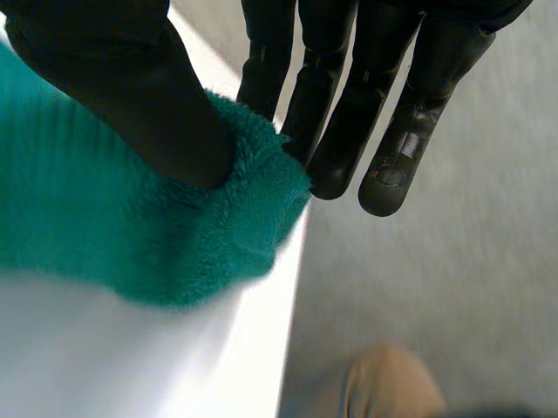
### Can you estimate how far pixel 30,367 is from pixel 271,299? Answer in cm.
Straight line: 18.2cm.

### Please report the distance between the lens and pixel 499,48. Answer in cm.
I'd estimate 52.9cm.

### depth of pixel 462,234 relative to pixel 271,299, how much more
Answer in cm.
Pixel 462,234 is farther by 41.2cm.

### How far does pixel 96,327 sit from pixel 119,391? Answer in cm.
Around 3.1cm, point to point.

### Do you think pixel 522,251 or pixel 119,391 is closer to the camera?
Pixel 119,391 is closest.

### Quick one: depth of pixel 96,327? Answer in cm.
Roughly 16.1cm from the viewpoint.

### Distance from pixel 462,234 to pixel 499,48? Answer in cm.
Approximately 35.2cm.

